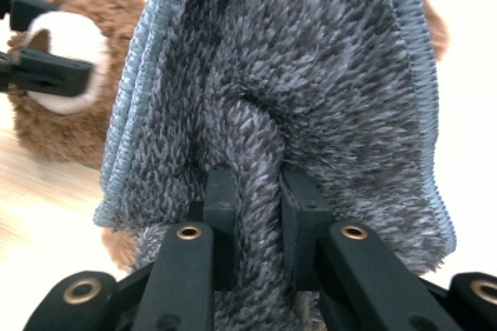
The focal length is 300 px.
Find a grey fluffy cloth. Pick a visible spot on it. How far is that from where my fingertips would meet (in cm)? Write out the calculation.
Where the fingertips would meet: pixel (251, 182), depth: about 11.2 cm
Grey fluffy cloth: pixel (294, 83), depth: about 8.8 cm
Forward = object depth - fingertip depth = 8.8 - 11.2 = -2.4 cm
Right of the fingertips: about 1.1 cm
Down from the fingertips: about -3.0 cm
Straight-line distance = sqrt(forward^2 + right^2 + down^2) = sqrt((-2.4)^2 + 1.1^2 + (-3.0)^2) = 4.0 cm
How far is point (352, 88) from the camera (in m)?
0.083
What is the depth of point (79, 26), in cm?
19.9
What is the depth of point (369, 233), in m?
0.071
